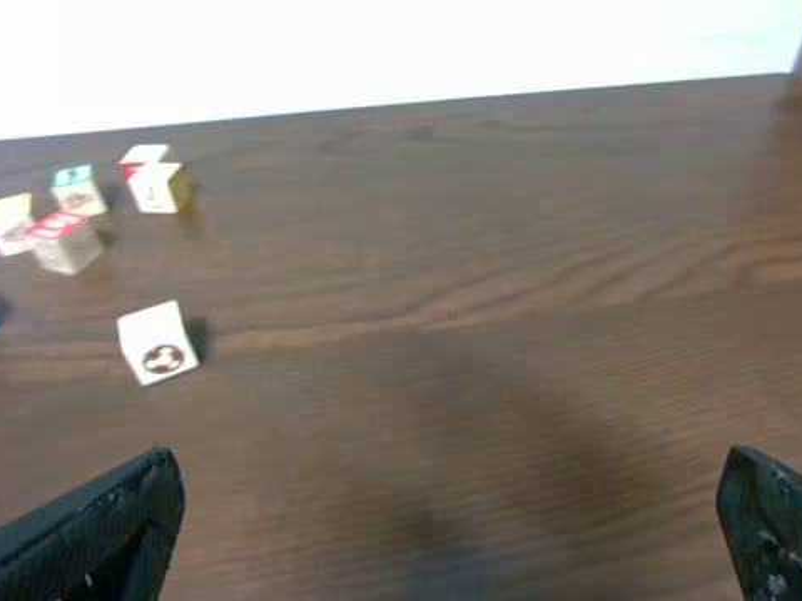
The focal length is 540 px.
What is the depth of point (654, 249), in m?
0.389
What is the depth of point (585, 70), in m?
0.595
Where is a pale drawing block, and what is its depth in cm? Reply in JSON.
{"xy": [154, 343], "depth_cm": 28.9}
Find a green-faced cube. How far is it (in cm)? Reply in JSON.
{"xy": [76, 192], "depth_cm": 41.1}
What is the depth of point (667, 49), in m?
0.597
